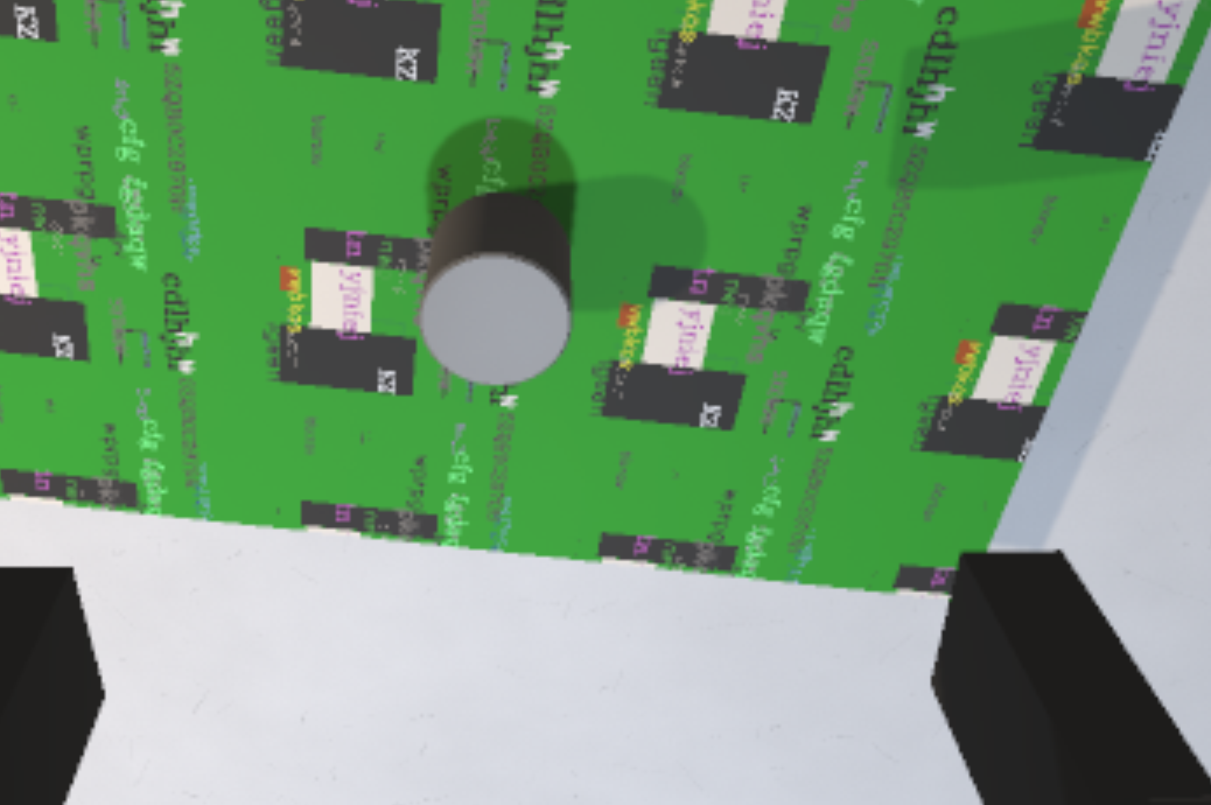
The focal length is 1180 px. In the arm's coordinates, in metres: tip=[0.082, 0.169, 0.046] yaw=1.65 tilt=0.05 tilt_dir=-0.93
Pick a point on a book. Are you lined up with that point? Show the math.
Book: at (568, 26)
Spot straight below the gripper: (527, 273)
Gap right in the picture ≈ 0.007 m
Gap up in the picture ≈ 0.036 m
Picture right, in the arm's axes = (cos(yaw), sin(yaw)) = (cos(1.65), sin(1.65)) = (-0.079, 0.997)
Picture up, in the arm's axes = (-sin(yaw), cos(yaw)) = (-0.997, -0.079)
Move = gap right × picture right + gap up × picture up = 0.007 × (-0.079, 0.997) + 0.036 × (-0.997, -0.079) = (-0.036, 0.004) m
Goal = tip + move = (0.082, 0.169) + (-0.036, 0.004) = (0.046, 0.173) m
Length of the move = √((-0.036)² + 0.004²) = 0.036 m
Lined up (within 0.02 m)? 0.036 ≥ 0.02, so no
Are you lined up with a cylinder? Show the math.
Cylinder: at (498, 288)
Spot straight below the gripper: (527, 273)
Gap right in the picture ≈ -0.005 m
Gap up in the picture ≈ -0.004 m
Picture right, in the arm's axes = (cos(yaw), sin(yaw)) = (cos(1.65), sin(1.65)) = (-0.079, 0.997)
Picture up, in the arm's axes = (-sin(yaw), cos(yaw)) = (-0.997, -0.079)
Move = gap right × picture right + gap up × picture up = -0.005 × (-0.079, 0.997) + (-0.004) × (-0.997, -0.079) = (0.004, -0.005) m
Goal = tip + move = (0.082, 0.169) + (0.004, -0.005) = (0.086, 0.164) m
Length of the move = √(0.004² + (-0.005)²) = 0.006 m
Lined up (within 0.02 m)? 0.006 < 0.02, so yes
